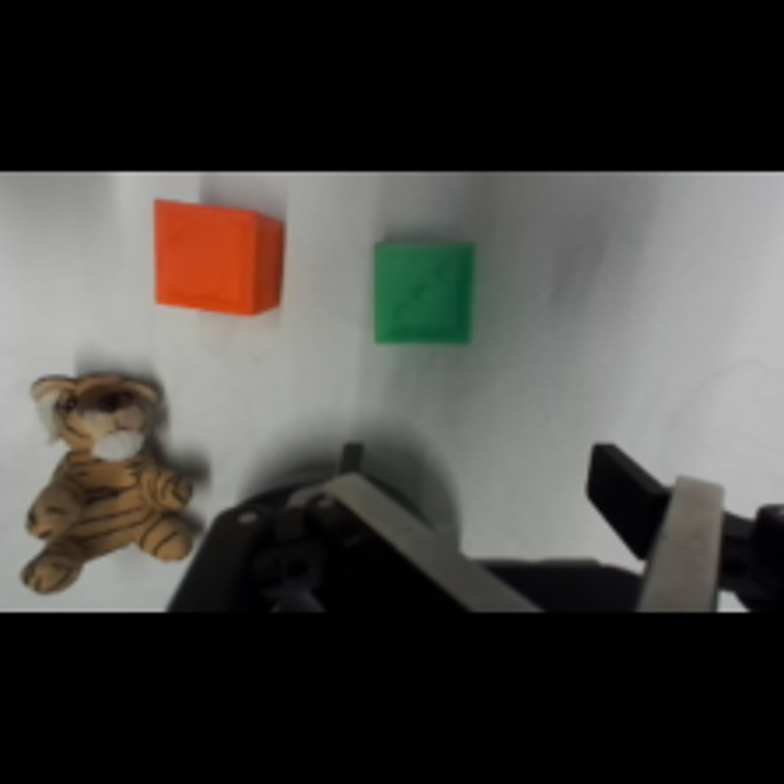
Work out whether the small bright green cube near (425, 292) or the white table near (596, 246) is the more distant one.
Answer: white table
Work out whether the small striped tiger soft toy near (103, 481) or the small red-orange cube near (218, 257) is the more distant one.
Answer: small striped tiger soft toy
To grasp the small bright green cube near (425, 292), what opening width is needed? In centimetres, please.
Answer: 5
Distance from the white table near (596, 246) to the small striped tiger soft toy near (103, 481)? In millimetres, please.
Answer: 343
